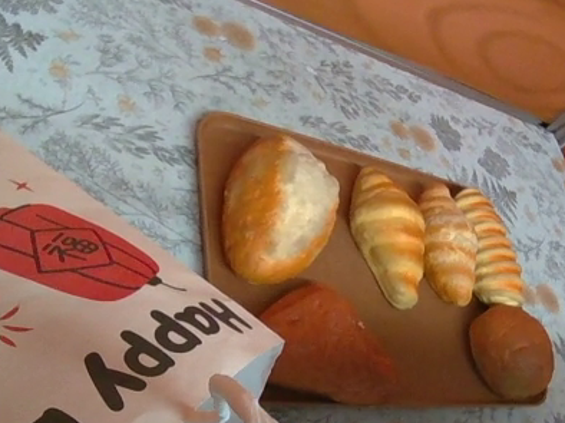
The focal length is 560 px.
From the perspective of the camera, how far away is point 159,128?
0.490 meters

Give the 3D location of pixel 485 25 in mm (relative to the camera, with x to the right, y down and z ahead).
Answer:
(285, -260, 803)

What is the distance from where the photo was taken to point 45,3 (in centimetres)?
49.6

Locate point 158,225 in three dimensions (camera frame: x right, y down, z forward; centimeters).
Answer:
(-9.6, 1.2, 43.5)

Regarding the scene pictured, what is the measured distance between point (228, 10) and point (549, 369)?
0.503 m

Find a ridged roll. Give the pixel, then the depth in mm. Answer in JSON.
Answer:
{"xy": [492, 250], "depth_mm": 591}

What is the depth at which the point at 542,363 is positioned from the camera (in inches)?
20.59

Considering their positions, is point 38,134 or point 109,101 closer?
point 38,134

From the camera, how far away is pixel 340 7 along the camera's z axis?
2.435 ft

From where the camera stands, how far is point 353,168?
589 mm

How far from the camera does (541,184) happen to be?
825 millimetres

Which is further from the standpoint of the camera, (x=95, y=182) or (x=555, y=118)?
(x=555, y=118)

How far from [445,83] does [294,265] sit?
0.503 meters

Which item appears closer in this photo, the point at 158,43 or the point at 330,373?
the point at 330,373

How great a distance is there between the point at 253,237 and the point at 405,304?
0.173 metres

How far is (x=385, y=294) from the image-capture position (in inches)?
20.43

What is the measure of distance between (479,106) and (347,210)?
0.406m

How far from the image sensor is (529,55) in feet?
2.824
